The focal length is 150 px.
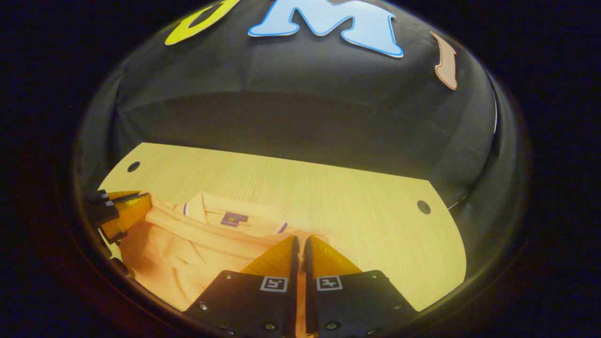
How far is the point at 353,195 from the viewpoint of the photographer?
300 millimetres

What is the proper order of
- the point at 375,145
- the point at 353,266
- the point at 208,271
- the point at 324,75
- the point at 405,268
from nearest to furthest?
the point at 353,266
the point at 208,271
the point at 405,268
the point at 324,75
the point at 375,145

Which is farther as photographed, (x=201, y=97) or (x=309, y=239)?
(x=201, y=97)

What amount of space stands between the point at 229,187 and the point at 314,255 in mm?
224

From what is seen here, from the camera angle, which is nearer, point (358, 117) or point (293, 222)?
point (293, 222)

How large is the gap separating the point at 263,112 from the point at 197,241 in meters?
0.312

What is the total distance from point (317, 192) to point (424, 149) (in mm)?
398

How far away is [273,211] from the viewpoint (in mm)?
238

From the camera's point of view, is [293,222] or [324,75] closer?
[293,222]

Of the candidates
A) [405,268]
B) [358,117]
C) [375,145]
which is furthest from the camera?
[375,145]

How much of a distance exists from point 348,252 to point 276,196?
0.166m

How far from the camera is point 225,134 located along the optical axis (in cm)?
33.5

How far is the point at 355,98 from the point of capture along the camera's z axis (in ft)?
0.930

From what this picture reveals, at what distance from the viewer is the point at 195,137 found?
0.336 metres

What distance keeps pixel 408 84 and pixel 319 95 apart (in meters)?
0.248

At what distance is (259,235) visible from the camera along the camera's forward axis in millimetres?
197

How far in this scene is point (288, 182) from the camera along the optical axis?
0.994ft

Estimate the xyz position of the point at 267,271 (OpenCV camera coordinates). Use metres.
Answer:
(-0.022, 0.073, 0.076)

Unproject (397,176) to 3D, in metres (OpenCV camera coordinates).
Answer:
(0.294, 0.013, 0.389)

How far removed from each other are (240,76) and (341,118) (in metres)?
0.258

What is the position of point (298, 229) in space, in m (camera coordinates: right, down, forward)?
(-0.003, 0.101, 0.219)

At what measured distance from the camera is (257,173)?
308 mm

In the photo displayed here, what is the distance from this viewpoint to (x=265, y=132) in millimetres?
337
